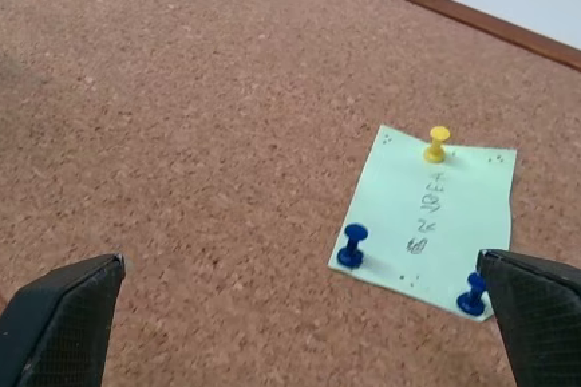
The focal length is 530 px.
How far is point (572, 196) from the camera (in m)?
0.204
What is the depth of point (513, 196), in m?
0.202
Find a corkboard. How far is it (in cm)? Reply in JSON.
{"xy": [153, 87], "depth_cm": 23.6}
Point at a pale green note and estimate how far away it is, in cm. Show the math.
Pixel: (430, 216)
Endpoints: (358, 186), (509, 241)
Apparent size = √((509 - 358)² + (241 - 186)²) = 161 px
True size ≈ 5.6 cm
Distance = focal length × true size / apparent size = 530 × 5.6 / 161 = 18.4 cm
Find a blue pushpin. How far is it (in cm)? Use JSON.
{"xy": [350, 256], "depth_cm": 17.1}
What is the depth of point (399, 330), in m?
0.156
